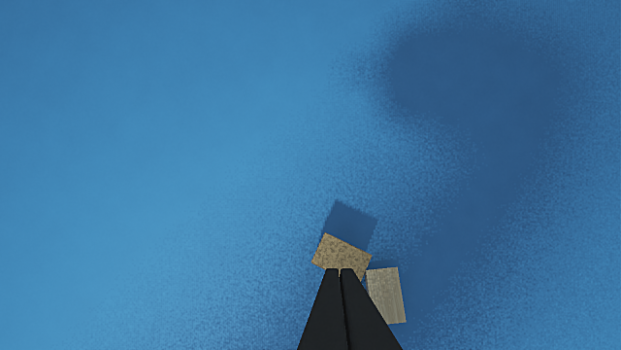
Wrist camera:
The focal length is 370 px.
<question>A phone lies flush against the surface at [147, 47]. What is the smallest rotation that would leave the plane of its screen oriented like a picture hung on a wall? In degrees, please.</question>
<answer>90</answer>
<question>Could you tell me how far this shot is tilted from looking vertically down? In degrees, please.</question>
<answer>15</answer>
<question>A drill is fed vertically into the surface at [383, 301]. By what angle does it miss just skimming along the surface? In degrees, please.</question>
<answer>90</answer>
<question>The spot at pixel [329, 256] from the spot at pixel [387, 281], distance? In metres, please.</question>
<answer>0.08</answer>
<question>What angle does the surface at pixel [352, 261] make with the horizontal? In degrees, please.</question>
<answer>0</answer>
